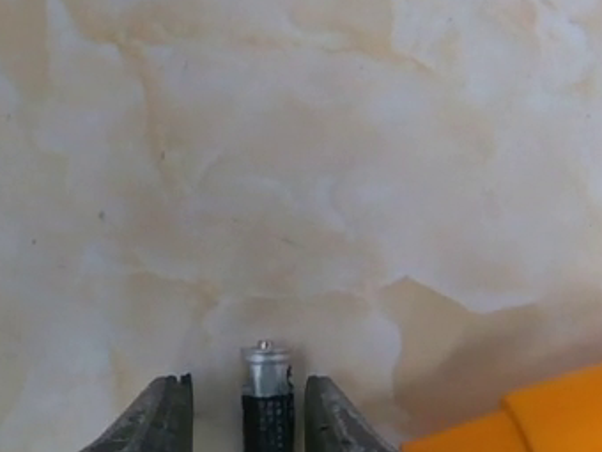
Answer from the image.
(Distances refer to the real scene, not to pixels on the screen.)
pixel (291,351) → pixel (62,413) length: 4.8 centimetres
est. distance pixel (84,109) to pixel (308,64): 4.6 centimetres
pixel (308,64) distance from lens: 15.6 centimetres
pixel (291,351) depth value: 15.1 centimetres
